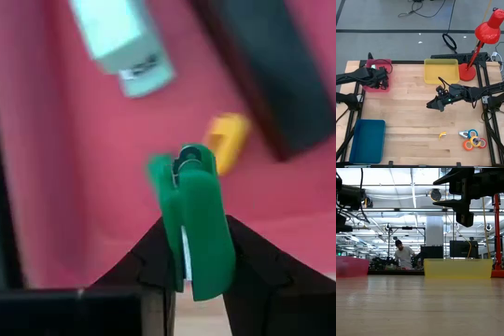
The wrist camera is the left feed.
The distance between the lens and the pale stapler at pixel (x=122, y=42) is 145 millimeters.
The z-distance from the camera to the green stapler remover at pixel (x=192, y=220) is 66 millimeters.
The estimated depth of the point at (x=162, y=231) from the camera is 88 millimeters.
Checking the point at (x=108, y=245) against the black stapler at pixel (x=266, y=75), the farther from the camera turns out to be the point at (x=108, y=245).
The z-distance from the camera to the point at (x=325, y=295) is 41 millimeters.
